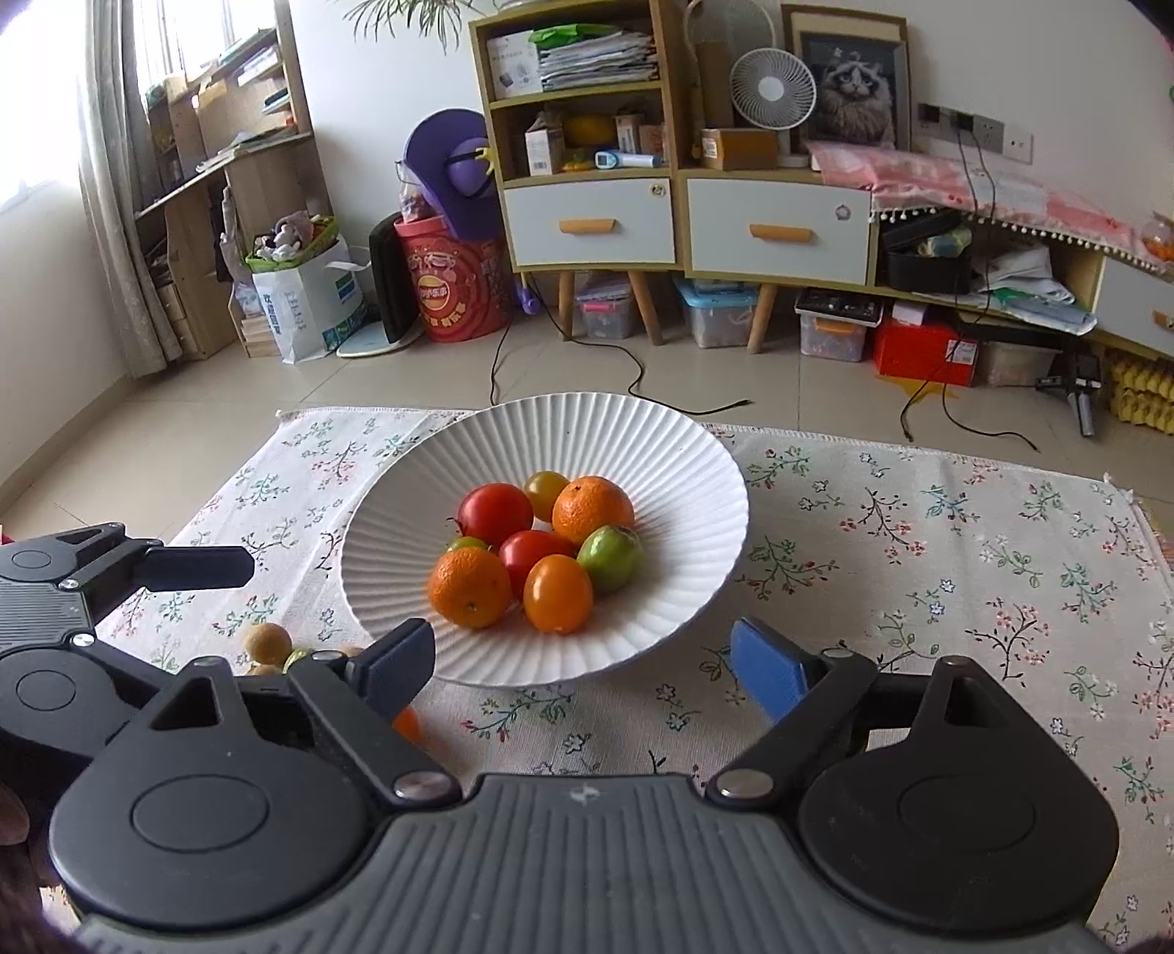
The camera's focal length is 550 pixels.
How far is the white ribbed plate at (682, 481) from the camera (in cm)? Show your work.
True size ≈ 19.9 cm
Edge pixels: (347, 601), (741, 477)
Size in the image = √((741 − 347)² + (601 − 477)²) = 413 px
Distance from the camera = focal length × true size / size in the image = 550 × 19.9 / 413 = 26.5 cm
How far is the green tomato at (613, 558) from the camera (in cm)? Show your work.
True size ≈ 2.7 cm
Edge pixels: (597, 530), (627, 584)
Size in the image = √((627 − 597)² + (584 − 530)²) = 62 px
Distance from the camera = focal length × true size / size in the image = 550 × 2.7 / 62 = 24.0 cm
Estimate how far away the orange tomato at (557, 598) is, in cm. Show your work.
True size ≈ 3.3 cm
Edge pixels: (553, 632), (564, 554)
Size in the image = √((564 − 553)² + (632 − 554)²) = 79 px
Distance from the camera = focal length × true size / size in the image = 550 × 3.3 / 79 = 23.0 cm
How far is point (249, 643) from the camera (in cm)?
25.1
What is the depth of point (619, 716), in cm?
22.0
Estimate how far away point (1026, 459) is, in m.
0.753
